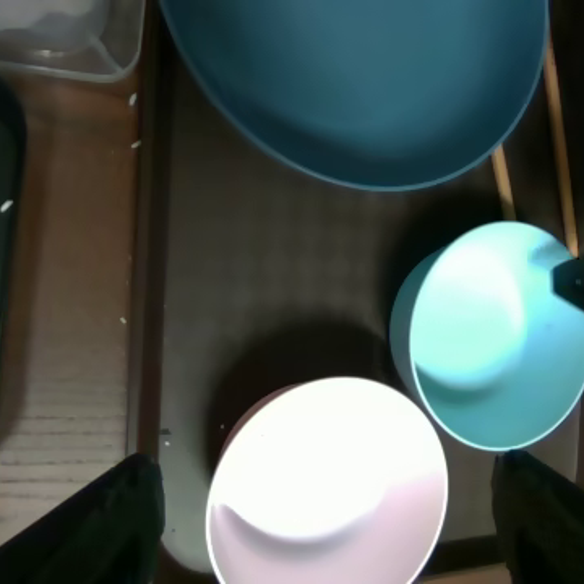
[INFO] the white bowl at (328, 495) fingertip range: 20.2 cm.
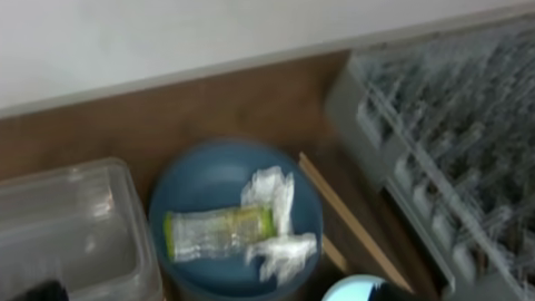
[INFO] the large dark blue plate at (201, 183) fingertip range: 38.3 cm.
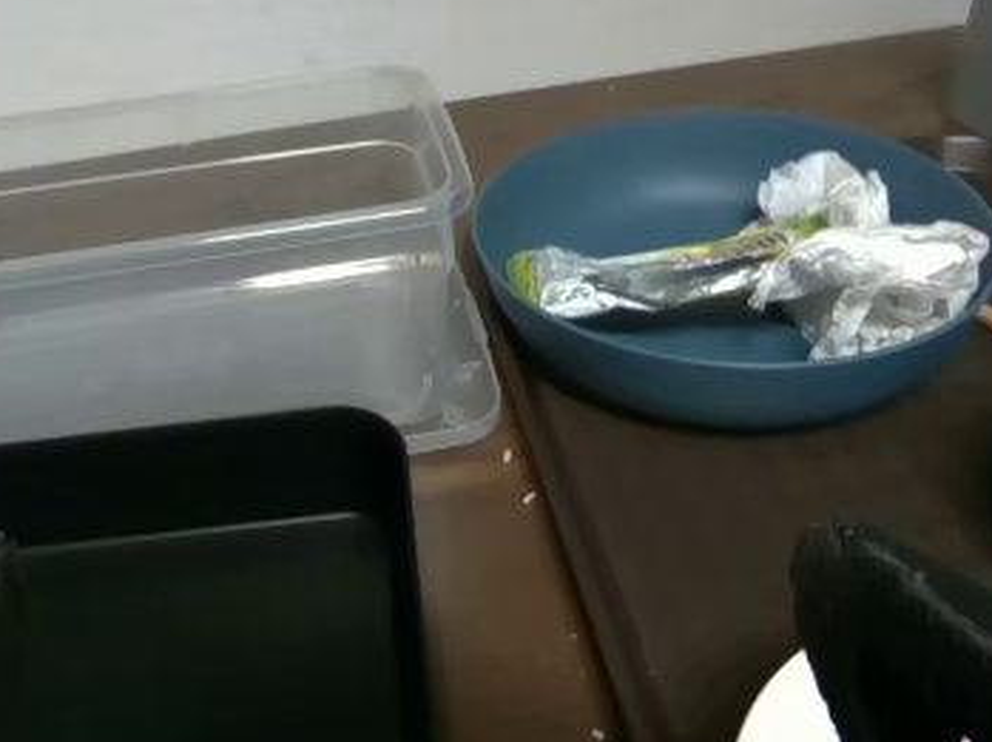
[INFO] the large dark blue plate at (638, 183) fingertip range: 39.0 cm.
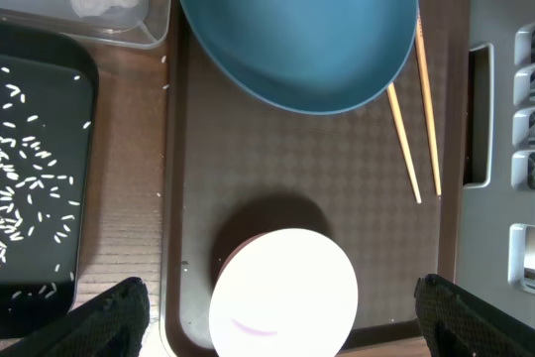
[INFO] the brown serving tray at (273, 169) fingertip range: 19.5 cm.
